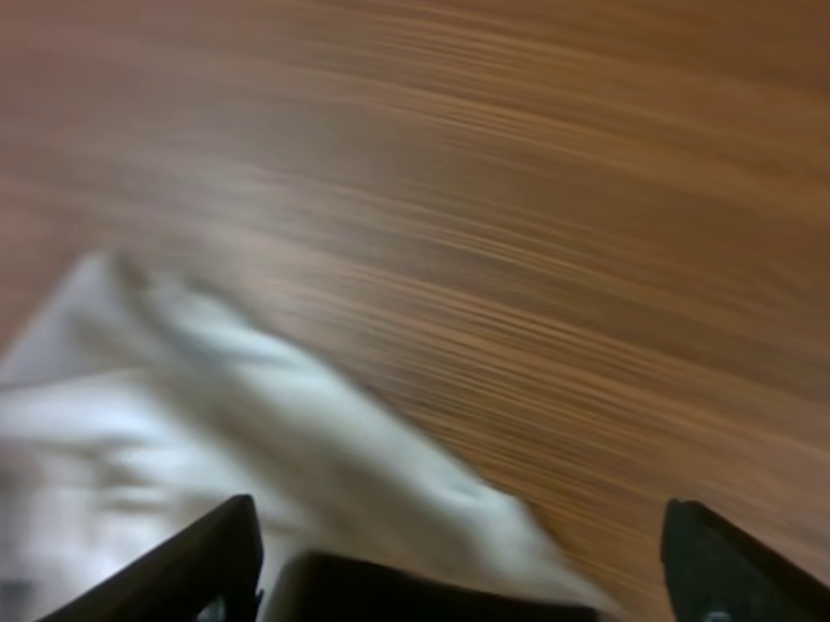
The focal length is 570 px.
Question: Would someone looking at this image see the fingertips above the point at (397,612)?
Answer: Yes

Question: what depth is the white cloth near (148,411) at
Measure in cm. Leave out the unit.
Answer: 20.0

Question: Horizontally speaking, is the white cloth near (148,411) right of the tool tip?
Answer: No

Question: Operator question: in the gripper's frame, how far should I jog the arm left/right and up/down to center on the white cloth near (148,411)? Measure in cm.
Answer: 11.5 to the left / 4.3 down

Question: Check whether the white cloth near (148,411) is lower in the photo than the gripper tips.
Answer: No

